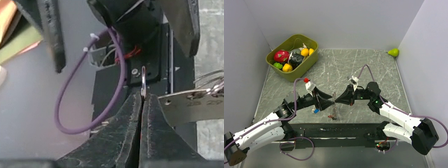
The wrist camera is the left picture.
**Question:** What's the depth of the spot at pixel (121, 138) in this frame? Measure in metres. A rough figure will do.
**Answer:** 0.09 metres

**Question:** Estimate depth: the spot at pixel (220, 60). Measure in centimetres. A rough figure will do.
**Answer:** 44 centimetres

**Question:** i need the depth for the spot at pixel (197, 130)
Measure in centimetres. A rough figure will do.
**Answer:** 40 centimetres

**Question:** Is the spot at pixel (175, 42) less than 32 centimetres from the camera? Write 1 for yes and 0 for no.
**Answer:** 0

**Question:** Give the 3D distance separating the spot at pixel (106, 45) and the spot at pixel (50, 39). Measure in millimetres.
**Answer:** 442 millimetres

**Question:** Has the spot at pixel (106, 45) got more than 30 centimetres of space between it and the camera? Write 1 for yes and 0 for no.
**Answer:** 1

